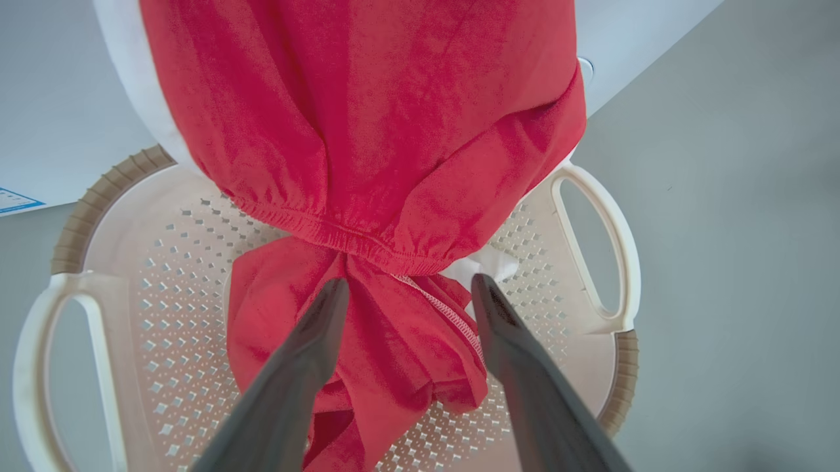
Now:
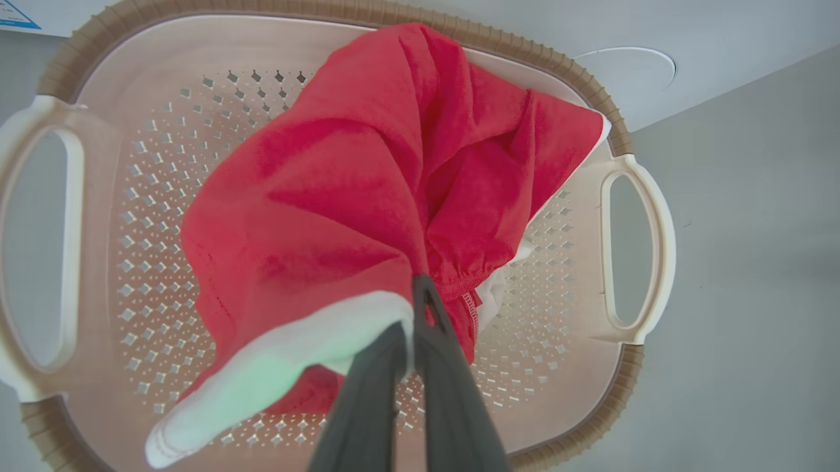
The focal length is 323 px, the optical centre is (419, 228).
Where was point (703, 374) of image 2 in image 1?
[754, 327]
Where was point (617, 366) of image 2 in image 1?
[616, 356]
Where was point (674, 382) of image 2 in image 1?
[724, 344]
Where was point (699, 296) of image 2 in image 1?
[722, 249]
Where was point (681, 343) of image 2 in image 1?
[718, 302]
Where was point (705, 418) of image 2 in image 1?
[771, 371]
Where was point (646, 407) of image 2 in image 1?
[702, 378]
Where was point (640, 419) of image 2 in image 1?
[699, 391]
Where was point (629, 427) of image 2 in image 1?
[690, 403]
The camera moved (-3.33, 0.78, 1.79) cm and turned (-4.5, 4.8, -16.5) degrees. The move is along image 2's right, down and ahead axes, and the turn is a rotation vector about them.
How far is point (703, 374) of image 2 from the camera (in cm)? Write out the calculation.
Match in image 1: (754, 327)
Lens distortion: too large to triangulate
Estimated depth ~ 37.0 cm
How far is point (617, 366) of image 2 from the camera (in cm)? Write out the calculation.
Match in image 1: (616, 356)
Lens distortion: small
Without the rotation = (616, 356) rotated by (4.5, -4.8, 16.5) degrees = (538, 366)
Shift in x = 538 - 617 = -79 px
Pixels from centre = 538 - 419 = 119 px
Depth = (focal length * move right - pixels from centre * move ahead) / shift = (323 * (-3.33) - 119 * 1.79) / (-79) = (-1075.59 - 213.01) / (-79) = -1288.6 / (-79) = 16.3 cm
